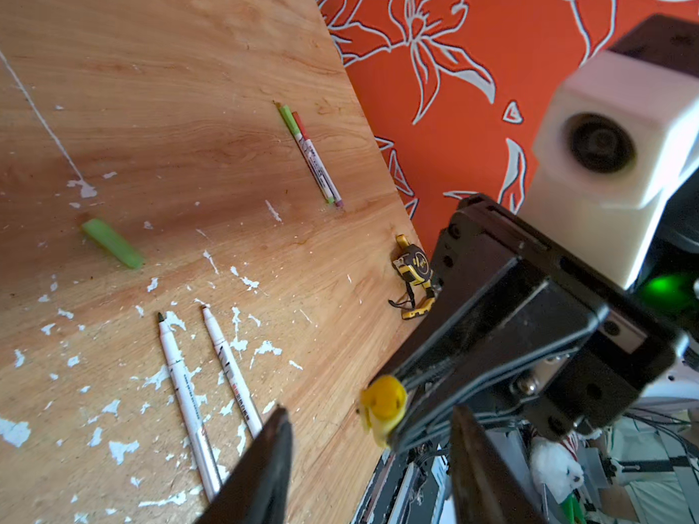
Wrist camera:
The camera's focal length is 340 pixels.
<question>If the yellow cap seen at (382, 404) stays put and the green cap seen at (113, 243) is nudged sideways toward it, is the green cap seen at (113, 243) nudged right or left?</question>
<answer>right</answer>
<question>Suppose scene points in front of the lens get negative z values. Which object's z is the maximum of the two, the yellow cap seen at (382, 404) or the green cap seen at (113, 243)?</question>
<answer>the yellow cap</answer>
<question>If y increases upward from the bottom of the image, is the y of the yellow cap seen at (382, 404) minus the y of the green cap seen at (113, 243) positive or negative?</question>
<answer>negative</answer>
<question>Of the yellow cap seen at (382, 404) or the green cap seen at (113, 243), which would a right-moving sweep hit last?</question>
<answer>the yellow cap</answer>
